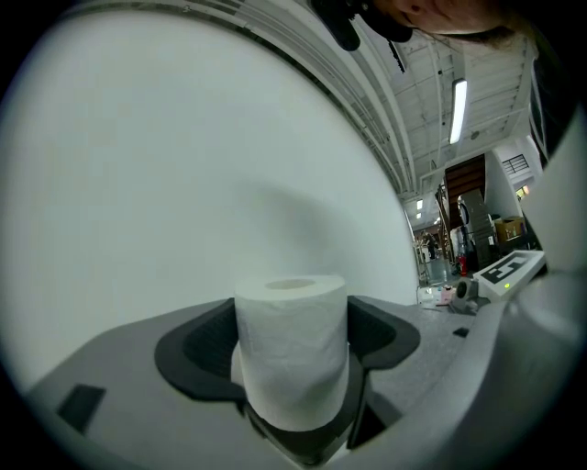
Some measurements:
**Question:** Which sits further from the lens, the roll located at column 293, row 354 or the spot at pixel column 208, row 294?
[A] the spot at pixel column 208, row 294
[B] the roll located at column 293, row 354
**Answer:** [A] the spot at pixel column 208, row 294

**Question:** The spot at pixel column 278, row 191 is how far from the camera?
[A] 8.6 inches
[B] 4.7 inches
[C] 2.6 inches
**Answer:** [A] 8.6 inches

**Question:** Tell me the distance from the viewpoint to the spot at pixel column 267, row 325.
[A] 2.4 inches
[B] 1.2 inches
**Answer:** [A] 2.4 inches

**Question:** need distance the spot at pixel column 224, row 240 to the spot at pixel column 189, row 292
[A] 1.7 inches
[B] 1.2 inches
[C] 2.5 inches
**Answer:** [C] 2.5 inches

**Question:** Compute the depth of the spot at pixel column 225, row 268 in camera coordinates.
[A] 13.5 inches
[B] 21.4 inches
[C] 8.5 inches
[D] 5.4 inches
**Answer:** [D] 5.4 inches

**Question:** Calculate the distance from the spot at pixel column 225, row 268 to the roll located at column 293, row 354.
[A] 2.3 inches
[B] 8.2 inches
[C] 4.3 inches
[D] 1.2 inches
**Answer:** [C] 4.3 inches

**Question:** depth from camera for the spot at pixel column 224, row 240
[A] 5.6 inches
[B] 8.9 inches
**Answer:** [A] 5.6 inches

